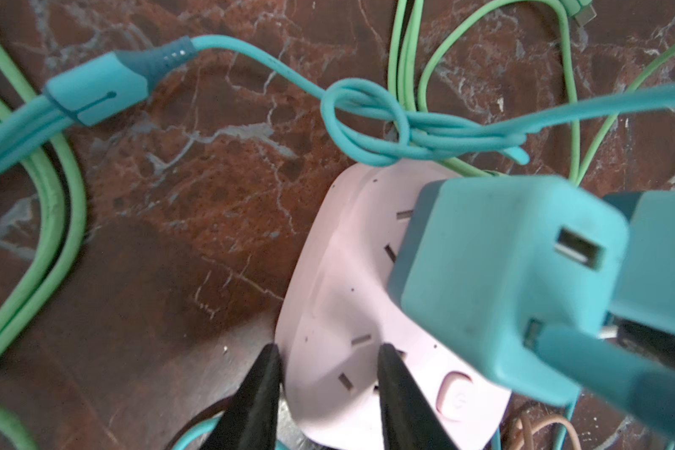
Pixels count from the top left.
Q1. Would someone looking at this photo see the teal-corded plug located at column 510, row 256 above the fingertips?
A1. Yes.

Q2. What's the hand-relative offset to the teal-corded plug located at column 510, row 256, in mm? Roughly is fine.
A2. In gripper coordinates, the offset from the fingertips to the teal-corded plug located at column 510, row 256 is 36 mm right, 54 mm up and 17 mm back.

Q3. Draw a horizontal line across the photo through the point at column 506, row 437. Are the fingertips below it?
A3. No.

